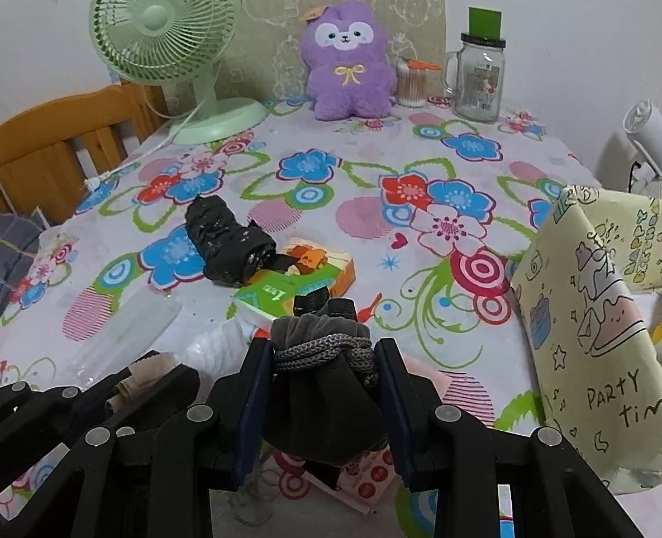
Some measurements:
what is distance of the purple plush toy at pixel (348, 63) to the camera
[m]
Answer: Around 0.44 m.
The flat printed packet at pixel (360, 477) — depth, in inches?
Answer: Around 6 in.
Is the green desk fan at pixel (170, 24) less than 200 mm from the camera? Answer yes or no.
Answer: No.
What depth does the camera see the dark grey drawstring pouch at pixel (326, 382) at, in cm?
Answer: Around 10 cm.
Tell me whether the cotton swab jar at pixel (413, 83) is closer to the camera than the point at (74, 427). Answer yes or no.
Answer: No.
